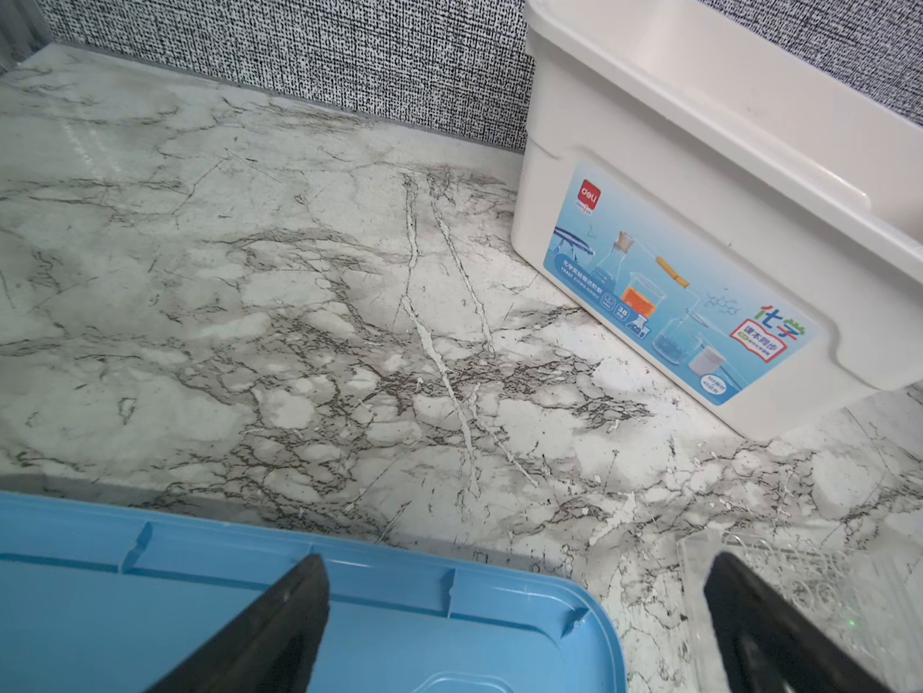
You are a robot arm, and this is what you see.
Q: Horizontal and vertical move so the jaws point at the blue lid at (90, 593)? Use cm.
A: 18.6cm to the left, 7.5cm down.
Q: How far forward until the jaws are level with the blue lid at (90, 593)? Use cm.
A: About 4.9cm.
